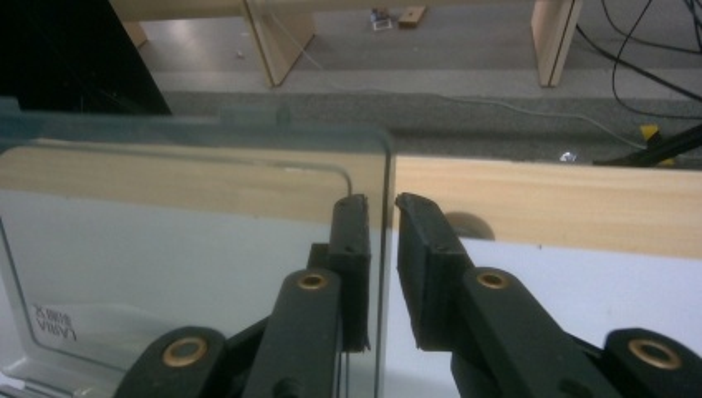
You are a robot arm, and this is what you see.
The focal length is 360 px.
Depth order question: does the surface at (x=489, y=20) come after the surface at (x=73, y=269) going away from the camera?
yes
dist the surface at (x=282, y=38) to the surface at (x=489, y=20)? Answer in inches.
Around 42.8 in.
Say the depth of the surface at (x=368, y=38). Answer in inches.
Somewhere near 76.4 in.
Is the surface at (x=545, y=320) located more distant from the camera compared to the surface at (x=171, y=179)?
no
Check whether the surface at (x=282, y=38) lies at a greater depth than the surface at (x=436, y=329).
yes
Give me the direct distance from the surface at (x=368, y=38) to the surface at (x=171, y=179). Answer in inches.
Straight line: 77.9 in.
